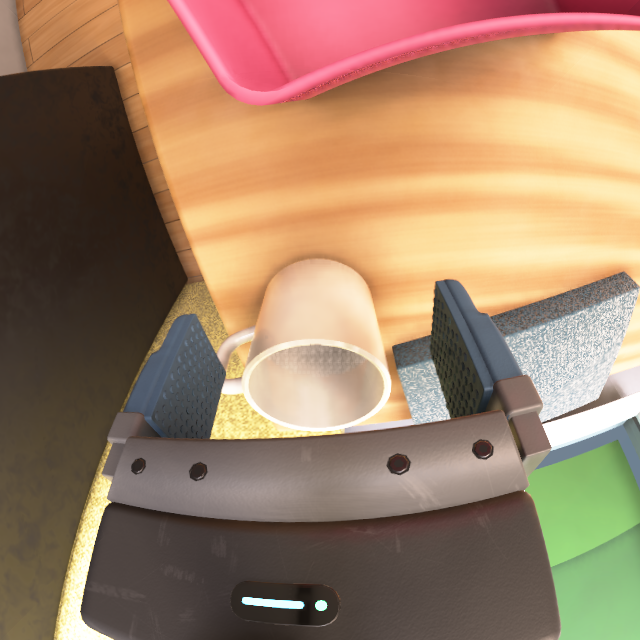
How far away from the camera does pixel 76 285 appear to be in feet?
1.791

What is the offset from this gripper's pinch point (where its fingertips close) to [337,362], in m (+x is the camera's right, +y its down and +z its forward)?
(0.015, 0.029, 0.125)

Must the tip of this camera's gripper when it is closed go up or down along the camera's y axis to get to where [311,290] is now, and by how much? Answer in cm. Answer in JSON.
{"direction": "up", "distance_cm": 2.3}

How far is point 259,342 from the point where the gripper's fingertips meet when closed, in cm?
5.7

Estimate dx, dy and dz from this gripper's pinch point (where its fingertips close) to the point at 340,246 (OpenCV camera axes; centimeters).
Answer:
(1.6, -5.8, 9.4)

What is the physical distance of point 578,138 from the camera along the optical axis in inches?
6.09

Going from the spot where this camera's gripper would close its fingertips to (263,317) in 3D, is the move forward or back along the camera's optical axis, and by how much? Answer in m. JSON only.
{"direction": "forward", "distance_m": 0.067}

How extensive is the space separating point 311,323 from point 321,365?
0.096 m

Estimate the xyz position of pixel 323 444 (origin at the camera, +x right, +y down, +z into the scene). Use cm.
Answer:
(0.1, 2.6, 6.4)

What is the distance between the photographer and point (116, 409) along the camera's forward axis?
0.627m

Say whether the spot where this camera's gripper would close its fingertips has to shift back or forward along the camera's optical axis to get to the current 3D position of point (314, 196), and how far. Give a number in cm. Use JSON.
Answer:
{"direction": "forward", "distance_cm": 7.0}

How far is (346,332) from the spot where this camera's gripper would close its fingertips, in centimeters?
4.0

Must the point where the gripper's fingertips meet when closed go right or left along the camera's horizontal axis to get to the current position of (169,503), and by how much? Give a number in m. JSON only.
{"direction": "left", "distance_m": 0.032}

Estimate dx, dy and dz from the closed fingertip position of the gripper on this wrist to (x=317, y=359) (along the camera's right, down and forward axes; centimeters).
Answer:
(-0.1, 2.7, 13.2)

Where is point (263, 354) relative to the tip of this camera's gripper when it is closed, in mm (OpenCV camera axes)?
(-29, 13, 35)

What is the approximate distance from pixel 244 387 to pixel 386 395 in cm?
8.6

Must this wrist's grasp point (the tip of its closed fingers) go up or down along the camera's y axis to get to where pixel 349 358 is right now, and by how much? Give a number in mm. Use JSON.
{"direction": "down", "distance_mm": 25}

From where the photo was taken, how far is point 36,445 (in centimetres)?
37.9

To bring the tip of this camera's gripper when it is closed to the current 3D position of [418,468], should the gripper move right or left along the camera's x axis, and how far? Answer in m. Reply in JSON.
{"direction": "right", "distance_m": 0.020}
